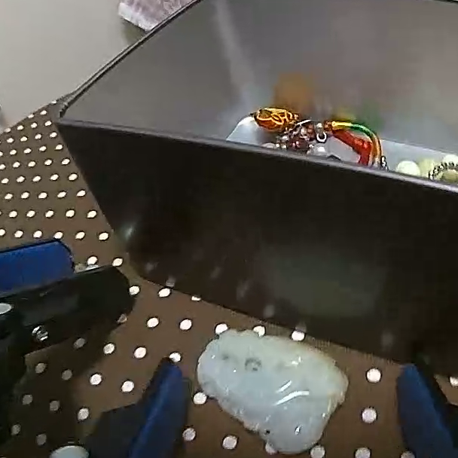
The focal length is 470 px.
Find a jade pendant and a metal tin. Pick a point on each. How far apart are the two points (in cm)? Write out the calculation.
Jade pendant: pixel (273, 392), depth ~ 12.0 cm
Metal tin: pixel (367, 260), depth ~ 9.8 cm
Gap across the image ~ 4.1 cm
Depth gap = 12.0 - 9.8 = 2.2 cm
Straight-line distance = sqrt(gap across the image**2 + depth gap**2) = sqrt(4.1**2 + 2.2**2) = 4.7 cm
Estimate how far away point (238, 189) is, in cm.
9.8
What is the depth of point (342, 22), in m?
0.152
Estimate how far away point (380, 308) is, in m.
0.110
